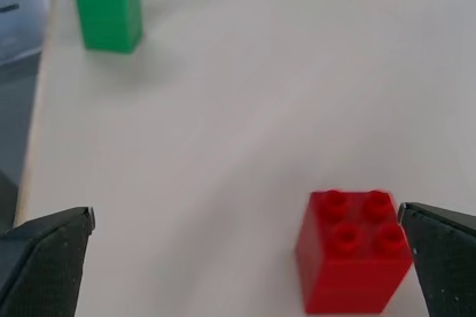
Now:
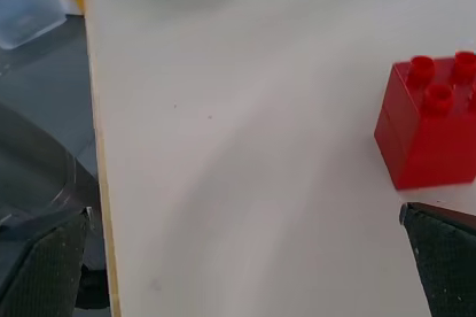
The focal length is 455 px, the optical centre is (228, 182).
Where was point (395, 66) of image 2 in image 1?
[312, 194]
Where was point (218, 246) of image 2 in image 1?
out of view
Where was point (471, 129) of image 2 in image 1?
[375, 272]
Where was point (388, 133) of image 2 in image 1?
[303, 259]
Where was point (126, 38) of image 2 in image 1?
[70, 110]
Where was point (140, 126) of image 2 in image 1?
hidden
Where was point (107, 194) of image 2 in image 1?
hidden
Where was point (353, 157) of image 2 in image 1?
[269, 272]
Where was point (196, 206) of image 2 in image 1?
[99, 309]
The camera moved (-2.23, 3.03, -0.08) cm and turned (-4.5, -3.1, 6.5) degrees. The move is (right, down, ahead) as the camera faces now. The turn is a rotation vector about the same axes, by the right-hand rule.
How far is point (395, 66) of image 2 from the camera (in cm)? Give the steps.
Match in image 1: (312, 194)
Lens distortion: small
Corrected for the turn = (312, 194) rotated by (4.5, 3.1, -6.5) degrees = (337, 147)
Parallax in y = 147 − 66 = 81 px
Pixels from centre = 147 − 182 = -35 px
Depth = (focal length × move down − pixels from centre × move ahead) / parallax = (455 × 3.03 − (-35) × (-0.08)) / 81 = (1378.65 − 2.8) / 81 = 1375.85 / 81 = 17.0 cm
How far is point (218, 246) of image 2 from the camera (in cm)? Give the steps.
Match in image 1: out of view, so can't triangulate
Depth ≈ 16.8 cm
